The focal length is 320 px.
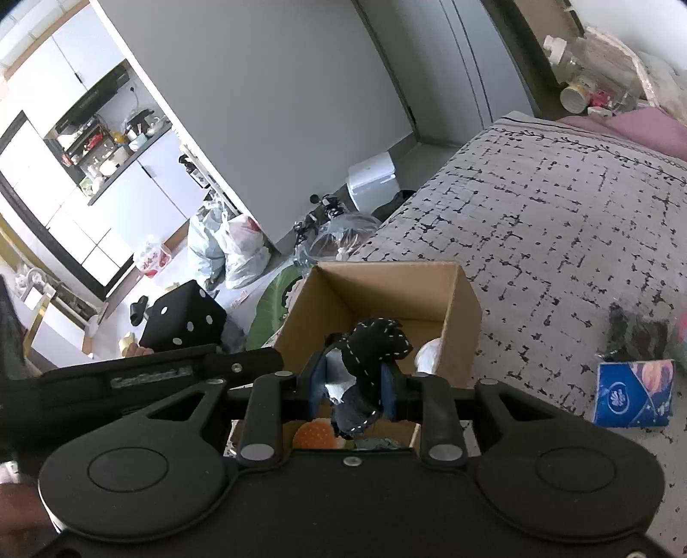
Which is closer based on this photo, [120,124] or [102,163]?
[102,163]

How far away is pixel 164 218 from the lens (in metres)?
2.088

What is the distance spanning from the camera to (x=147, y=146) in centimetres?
176.6

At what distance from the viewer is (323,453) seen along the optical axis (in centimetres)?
5.7

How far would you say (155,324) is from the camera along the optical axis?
3.587ft

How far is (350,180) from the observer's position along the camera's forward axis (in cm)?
129.4

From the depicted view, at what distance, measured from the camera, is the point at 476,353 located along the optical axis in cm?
28.9

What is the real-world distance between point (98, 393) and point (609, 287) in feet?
1.295

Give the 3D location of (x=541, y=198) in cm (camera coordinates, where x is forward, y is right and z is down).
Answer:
(35.2, 24.3, -10.9)

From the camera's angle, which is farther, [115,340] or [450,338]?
[115,340]

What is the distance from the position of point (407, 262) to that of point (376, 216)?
3.116 ft

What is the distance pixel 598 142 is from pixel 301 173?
115.5 cm

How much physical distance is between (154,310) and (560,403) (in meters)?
1.388

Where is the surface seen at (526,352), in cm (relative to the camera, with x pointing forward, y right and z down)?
(26.2, 16.2, 6.4)

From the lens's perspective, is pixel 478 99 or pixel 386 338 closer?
pixel 386 338

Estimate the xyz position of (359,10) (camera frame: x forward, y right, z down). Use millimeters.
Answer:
(1051, 30, -1224)

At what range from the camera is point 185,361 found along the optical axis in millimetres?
120

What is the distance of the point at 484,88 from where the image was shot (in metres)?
0.987

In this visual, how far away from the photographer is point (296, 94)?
1.126m

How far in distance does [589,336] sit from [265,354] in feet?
0.909

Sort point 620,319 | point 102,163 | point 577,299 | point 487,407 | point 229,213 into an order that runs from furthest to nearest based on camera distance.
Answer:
1. point 102,163
2. point 229,213
3. point 577,299
4. point 620,319
5. point 487,407

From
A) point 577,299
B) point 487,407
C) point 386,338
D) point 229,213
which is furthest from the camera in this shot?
point 229,213

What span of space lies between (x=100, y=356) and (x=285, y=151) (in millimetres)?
2033
